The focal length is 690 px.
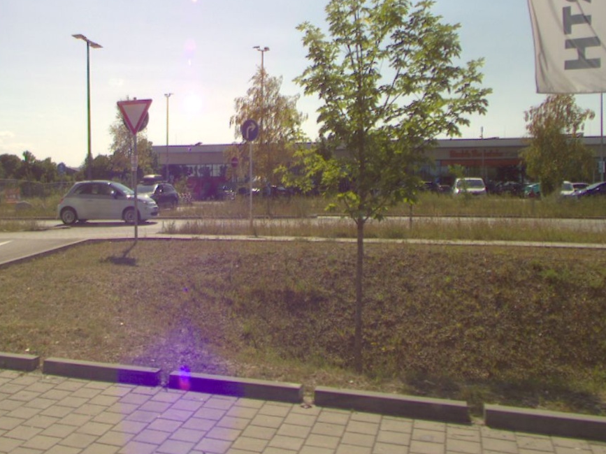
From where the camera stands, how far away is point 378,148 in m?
8.52

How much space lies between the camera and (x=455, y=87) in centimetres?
845

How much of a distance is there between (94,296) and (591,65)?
23.7 ft

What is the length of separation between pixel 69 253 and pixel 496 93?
7.75 metres

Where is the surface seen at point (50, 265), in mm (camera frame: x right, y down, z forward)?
(-4096, 630, 10711)

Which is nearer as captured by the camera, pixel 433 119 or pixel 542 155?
pixel 433 119

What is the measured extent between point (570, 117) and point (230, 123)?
17.8m

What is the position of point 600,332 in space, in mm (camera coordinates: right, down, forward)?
(4186, 1449, 10895)

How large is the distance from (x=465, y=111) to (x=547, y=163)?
1176 inches

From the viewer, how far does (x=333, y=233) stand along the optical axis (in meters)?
16.9

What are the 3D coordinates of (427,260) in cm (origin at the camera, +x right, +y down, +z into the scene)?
(209, 54, 1253)

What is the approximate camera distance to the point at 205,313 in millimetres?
9318

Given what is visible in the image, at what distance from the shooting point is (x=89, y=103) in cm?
2691

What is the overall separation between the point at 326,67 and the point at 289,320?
13.4ft

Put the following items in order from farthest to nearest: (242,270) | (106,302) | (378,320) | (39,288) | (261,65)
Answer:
(261,65), (242,270), (378,320), (39,288), (106,302)

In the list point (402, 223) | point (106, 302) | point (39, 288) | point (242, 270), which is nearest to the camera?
point (106, 302)

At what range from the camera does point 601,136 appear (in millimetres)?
79796

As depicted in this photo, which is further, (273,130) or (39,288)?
(273,130)

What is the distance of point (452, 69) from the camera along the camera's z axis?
32.0 feet

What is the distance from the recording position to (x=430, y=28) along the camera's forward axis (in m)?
8.57

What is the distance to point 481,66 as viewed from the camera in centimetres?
900

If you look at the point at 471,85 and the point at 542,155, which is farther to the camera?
the point at 542,155

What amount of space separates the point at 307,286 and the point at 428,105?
3.78 meters
